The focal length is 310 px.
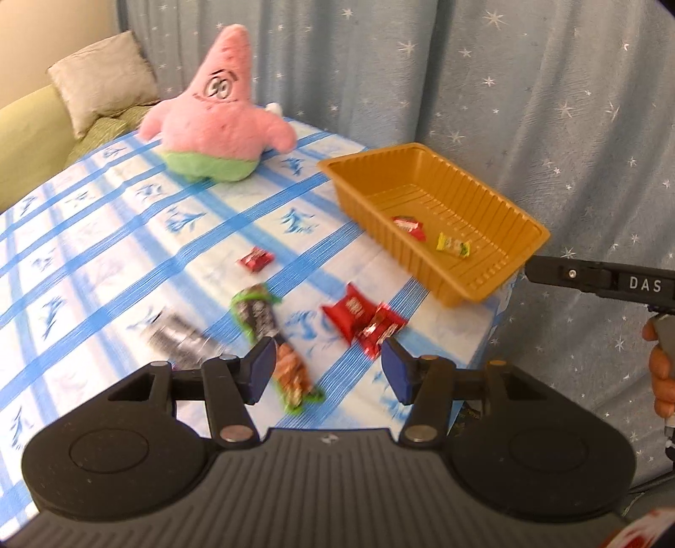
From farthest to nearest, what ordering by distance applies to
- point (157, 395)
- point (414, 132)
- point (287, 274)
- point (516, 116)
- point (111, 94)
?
point (111, 94) → point (414, 132) → point (516, 116) → point (287, 274) → point (157, 395)

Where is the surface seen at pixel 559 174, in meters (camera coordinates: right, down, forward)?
(0.391, -0.156, 0.411)

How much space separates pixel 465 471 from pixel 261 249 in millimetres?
335

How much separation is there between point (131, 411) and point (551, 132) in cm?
58.9

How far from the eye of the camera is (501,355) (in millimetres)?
752

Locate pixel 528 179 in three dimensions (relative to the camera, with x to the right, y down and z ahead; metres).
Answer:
(0.353, -0.155, 0.459)

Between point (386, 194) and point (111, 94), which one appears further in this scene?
point (111, 94)

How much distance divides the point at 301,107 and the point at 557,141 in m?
0.599

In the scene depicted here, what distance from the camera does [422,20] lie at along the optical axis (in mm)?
374

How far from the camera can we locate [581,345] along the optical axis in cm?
54.2

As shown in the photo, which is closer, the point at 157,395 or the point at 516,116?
the point at 157,395

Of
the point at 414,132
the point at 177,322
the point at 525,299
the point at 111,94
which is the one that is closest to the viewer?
the point at 177,322

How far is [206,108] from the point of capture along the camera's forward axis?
368mm

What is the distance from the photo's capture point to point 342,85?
2.205 ft

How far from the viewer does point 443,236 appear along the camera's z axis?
404 mm

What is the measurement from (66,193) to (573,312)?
1.075m

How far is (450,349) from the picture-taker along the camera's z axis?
0.295 metres

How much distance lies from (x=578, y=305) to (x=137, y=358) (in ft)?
2.528

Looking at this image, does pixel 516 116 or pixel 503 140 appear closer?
pixel 516 116

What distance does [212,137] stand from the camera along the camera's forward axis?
0.380m

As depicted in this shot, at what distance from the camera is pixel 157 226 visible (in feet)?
1.276

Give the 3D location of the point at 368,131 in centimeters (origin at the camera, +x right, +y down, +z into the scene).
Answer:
(7.7, -26.4, 57.1)

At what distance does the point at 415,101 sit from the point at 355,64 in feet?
0.545
